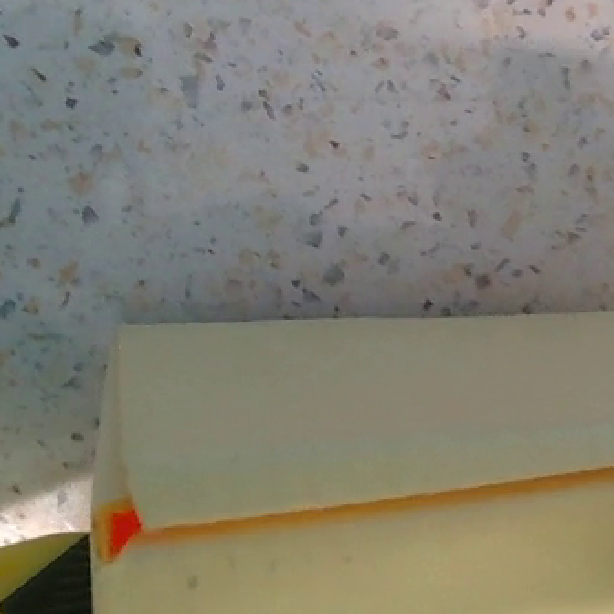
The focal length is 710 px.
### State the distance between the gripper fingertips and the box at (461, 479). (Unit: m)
0.029 m

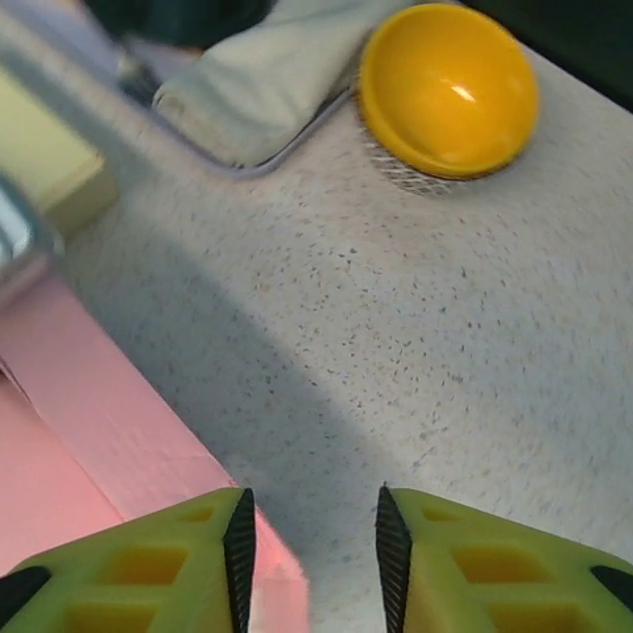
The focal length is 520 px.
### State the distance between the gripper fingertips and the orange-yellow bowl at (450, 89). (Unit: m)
0.321 m

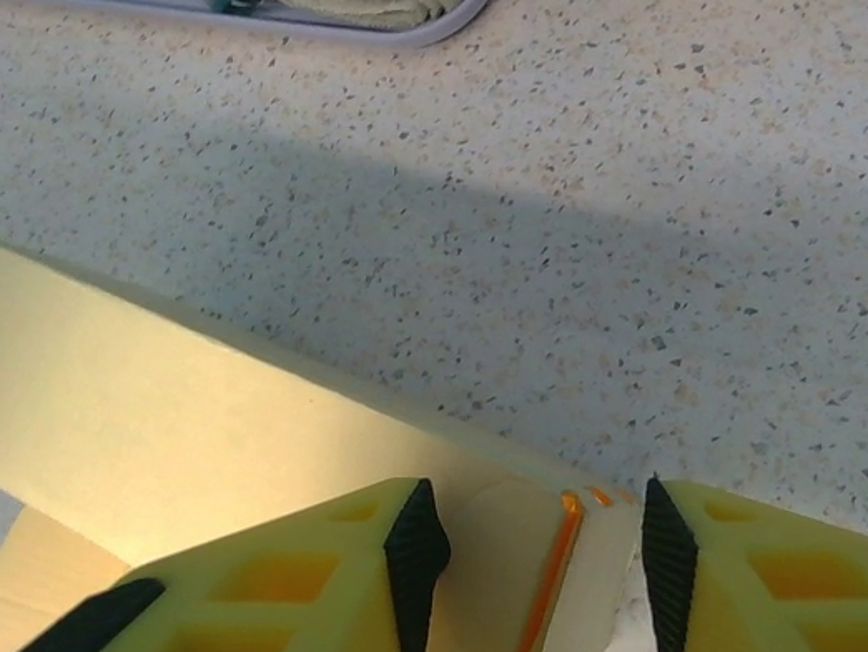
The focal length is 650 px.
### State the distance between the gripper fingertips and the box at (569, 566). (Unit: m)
0.008 m

